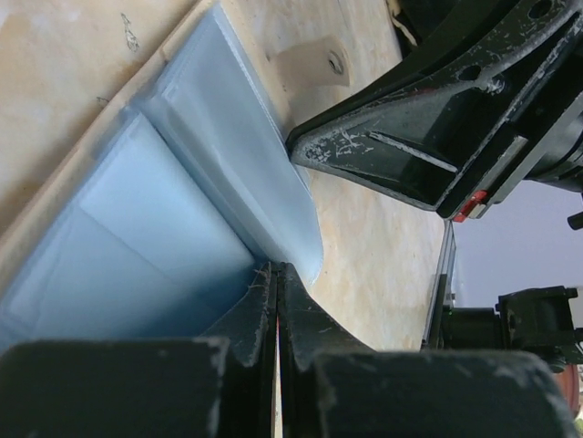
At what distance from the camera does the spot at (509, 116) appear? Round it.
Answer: 17 cm
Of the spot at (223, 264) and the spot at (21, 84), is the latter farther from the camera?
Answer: no
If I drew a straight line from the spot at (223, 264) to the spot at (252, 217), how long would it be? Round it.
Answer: 2 cm
